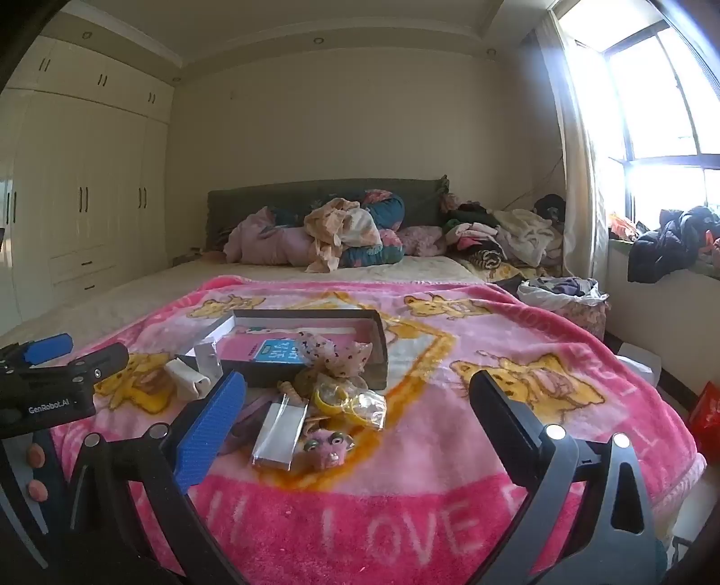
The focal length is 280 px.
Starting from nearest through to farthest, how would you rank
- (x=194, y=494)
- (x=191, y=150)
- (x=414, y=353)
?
(x=194, y=494) < (x=414, y=353) < (x=191, y=150)

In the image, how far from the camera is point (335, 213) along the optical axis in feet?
4.574

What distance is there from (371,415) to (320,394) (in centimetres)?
5.7

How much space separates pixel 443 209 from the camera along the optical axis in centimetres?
205.0

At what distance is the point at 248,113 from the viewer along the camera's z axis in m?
2.176

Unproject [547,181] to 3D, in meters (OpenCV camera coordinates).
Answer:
(1.607, -0.969, 1.774)

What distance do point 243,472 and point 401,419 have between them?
171 mm

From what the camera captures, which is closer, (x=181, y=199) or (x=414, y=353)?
(x=414, y=353)

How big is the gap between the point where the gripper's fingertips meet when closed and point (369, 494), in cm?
13.6

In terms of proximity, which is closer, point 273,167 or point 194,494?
point 194,494

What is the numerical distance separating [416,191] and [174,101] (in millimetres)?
3027

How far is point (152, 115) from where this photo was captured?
1.862m

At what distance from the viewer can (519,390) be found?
290 millimetres

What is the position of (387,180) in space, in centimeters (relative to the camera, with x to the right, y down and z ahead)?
(25.4, -98.1, 220.1)

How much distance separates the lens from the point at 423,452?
0.742 feet

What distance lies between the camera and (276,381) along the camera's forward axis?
1.073 ft

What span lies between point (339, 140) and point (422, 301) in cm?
210.2

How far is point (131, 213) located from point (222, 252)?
51.47 inches

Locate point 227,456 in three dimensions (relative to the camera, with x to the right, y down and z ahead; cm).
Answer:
(-12.6, 15.5, 21.3)

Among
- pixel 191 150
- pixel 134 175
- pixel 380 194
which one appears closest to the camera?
pixel 380 194

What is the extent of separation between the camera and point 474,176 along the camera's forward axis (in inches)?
86.42

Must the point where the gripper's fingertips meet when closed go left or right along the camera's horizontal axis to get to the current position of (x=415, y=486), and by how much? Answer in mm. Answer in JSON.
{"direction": "right", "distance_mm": 47}

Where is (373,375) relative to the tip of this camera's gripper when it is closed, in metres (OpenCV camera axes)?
(0.019, 0.061, 0.199)

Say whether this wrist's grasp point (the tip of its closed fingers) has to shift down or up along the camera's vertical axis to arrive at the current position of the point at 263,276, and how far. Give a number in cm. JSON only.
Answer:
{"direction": "up", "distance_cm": 12.8}

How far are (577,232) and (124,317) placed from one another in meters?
2.356

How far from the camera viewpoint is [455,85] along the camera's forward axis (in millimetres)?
1985
